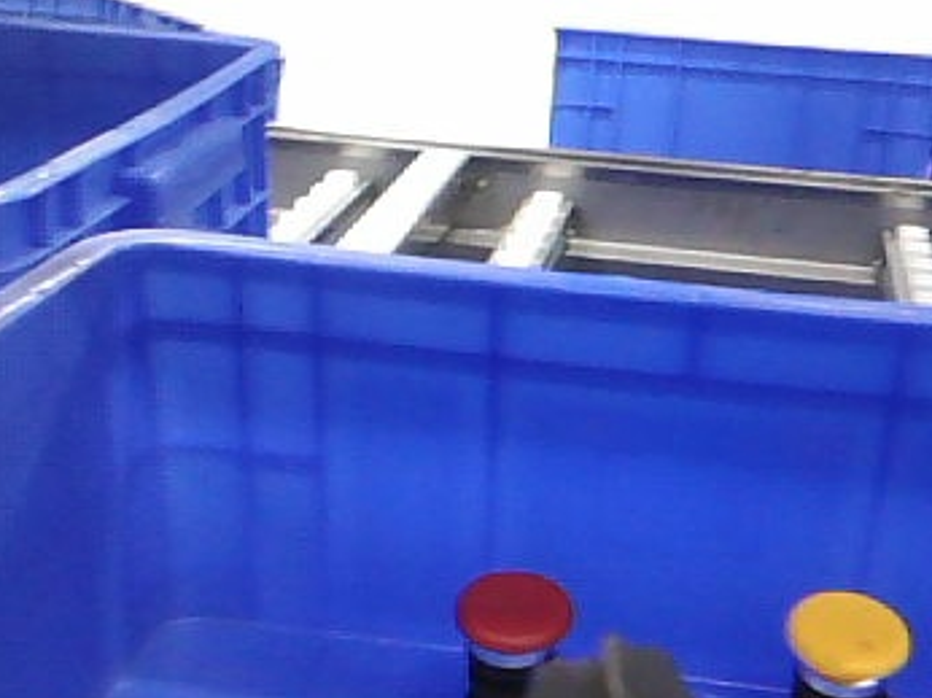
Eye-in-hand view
1. With columns numbered from the left edge, is the column shift that would bring the blue crate near <723, 101> to the centre positive or negative?
negative
2. After a top-bottom mirror of this image, would the blue crate near <723, 101> sit in the right or left half?
right
